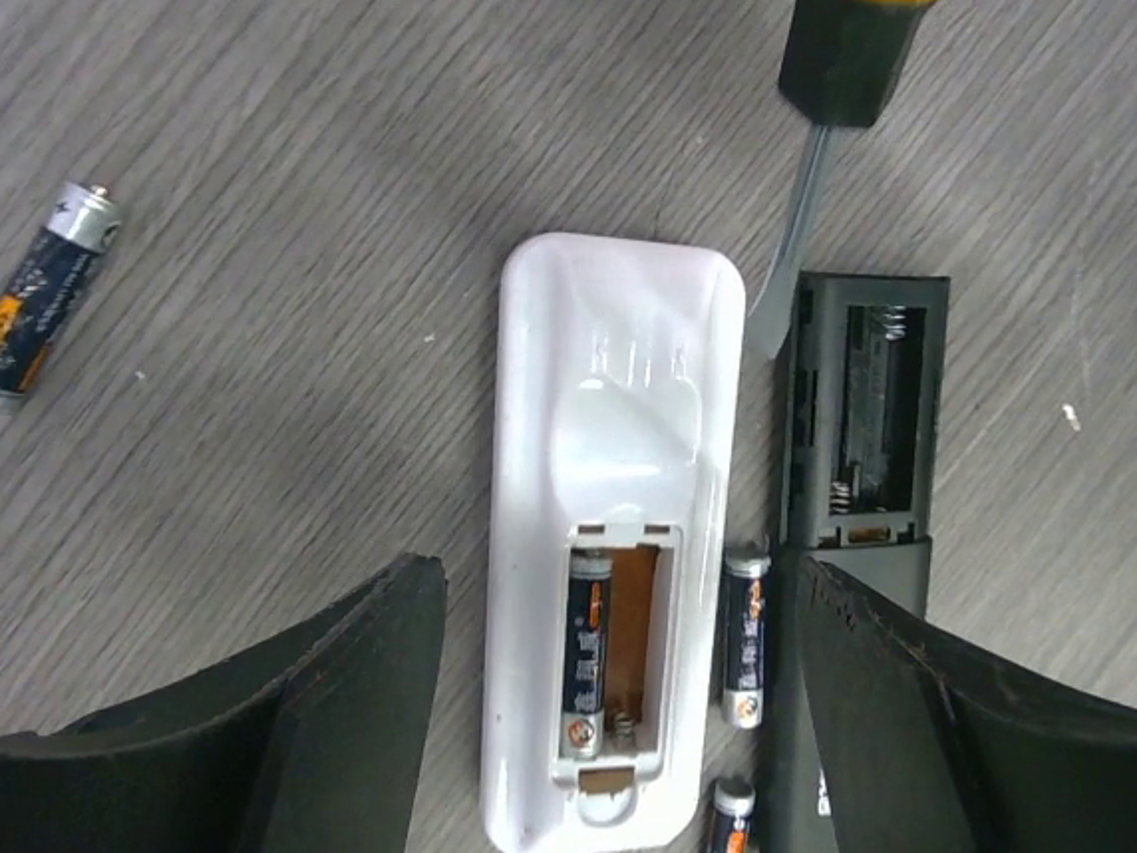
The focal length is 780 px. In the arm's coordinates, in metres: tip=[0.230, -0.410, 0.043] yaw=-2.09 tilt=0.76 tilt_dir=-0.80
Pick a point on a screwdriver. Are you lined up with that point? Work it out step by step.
Screwdriver: pixel (845, 56)
Where the gripper would land, going straight down: (608, 561)
Error right in the picture ≈ 0.007 m
Error up in the picture ≈ 0.071 m
Picture right, in the arm's axes = (cos(yaw), sin(yaw)) = (cos(-2.09), sin(-2.09)) = (-0.496, -0.868)
Picture up, in the arm's axes = (-sin(yaw), cos(yaw)) = (0.868, -0.496)
Move = error right * picture right + error up * picture up = 0.007 * (-0.496, -0.868) + 0.071 * (0.868, -0.496) = (0.058, -0.041) m
Target = tip + move = (0.230, -0.410) + (0.058, -0.041) = (0.288, -0.451) m
Length of the move = sqrt(0.058^2 + (-0.041)^2) = 0.071 m
Lined up (within 0.02 m)? 0.071 >= 0.02, so no
